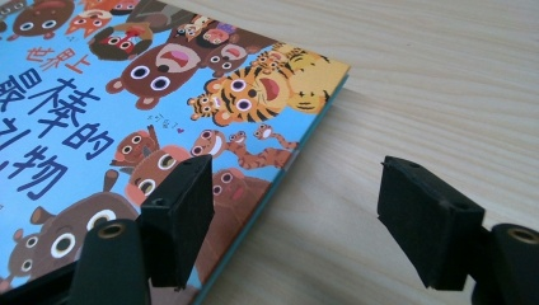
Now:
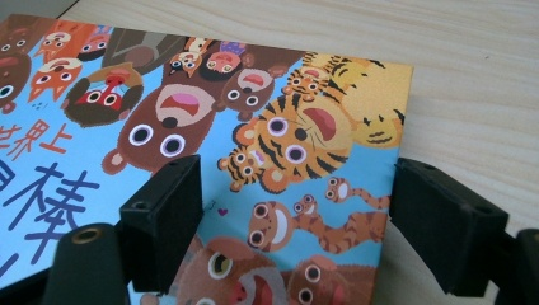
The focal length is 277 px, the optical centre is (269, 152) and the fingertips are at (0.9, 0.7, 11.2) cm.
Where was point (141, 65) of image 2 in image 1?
[155, 26]
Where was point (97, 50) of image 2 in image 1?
[126, 9]
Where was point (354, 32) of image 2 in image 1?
[315, 24]
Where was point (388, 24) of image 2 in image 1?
[341, 20]
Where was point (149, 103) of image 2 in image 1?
[152, 53]
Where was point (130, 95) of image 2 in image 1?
[140, 45]
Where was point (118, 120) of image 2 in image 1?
[127, 59]
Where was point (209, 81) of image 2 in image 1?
[200, 47]
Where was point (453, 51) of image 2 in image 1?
[386, 39]
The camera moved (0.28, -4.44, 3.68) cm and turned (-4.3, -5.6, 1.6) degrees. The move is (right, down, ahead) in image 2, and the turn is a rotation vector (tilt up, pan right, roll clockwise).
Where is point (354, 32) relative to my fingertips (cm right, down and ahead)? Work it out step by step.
Match in image 1: (315, 24)
Lens distortion: small
Without the rotation = (315, 24) rotated by (4.3, 5.6, -1.6) degrees = (342, -7)
Disparity in y = -7 − 32 = -39 px
Pixels from centre = -7 − 152 = -159 px
Depth = (focal length × move down − pixels from centre × move ahead) ÷ disparity = (277 × (-4.44) − (-159) × 3.68) ÷ (-39) = (-1229.88 − (-585.12)) ÷ (-39) = -644.76 ÷ (-39) = 16.5 cm
Right of the camera = (x − centre x) × depth ÷ focal length = (354 − 269) × 16.5 ÷ 277 = 5.1 cm
Down from the camera = (y − centre y) × depth ÷ focal length = (32 − 152) × 16.5 ÷ 277 = -7.1 cm
From the fingertips = (right, down, depth) − fingertips = (5.1, -7.1, 16.5) − (0.9, 0.7, 11.2) = (4.2, -7.8, 5.3) cm
Between the fingers? no
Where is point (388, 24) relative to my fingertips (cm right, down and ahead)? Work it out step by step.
Match in image 1: (341, 20)
Lens distortion: small
Without the rotation = (341, 20) rotated by (4.3, 5.6, -1.6) degrees = (370, -14)
Disparity in y = -14 − 24 = -38 px
Pixels from centre = -14 − 152 = -166 px
Depth = (focal length × move down − pixels from centre × move ahead) ÷ disparity = (277 × (-4.44) − (-166) × 3.68) ÷ (-38) = (-1229.88 − (-610.88)) ÷ (-38) = -619 ÷ (-38) = 16.3 cm
Right of the camera = (x − centre x) × depth ÷ focal length = (388 − 269) × 16.3 ÷ 277 = 7.0 cm
Down from the camera = (y − centre y) × depth ÷ focal length = (24 − 152) × 16.3 ÷ 277 = -7.5 cm
From the fingertips = (right, down, depth) − fingertips = (7.0, -7.5, 16.3) − (0.9, 0.7, 11.2) = (6.1, -8.2, 5.1) cm
Between the fingers? no
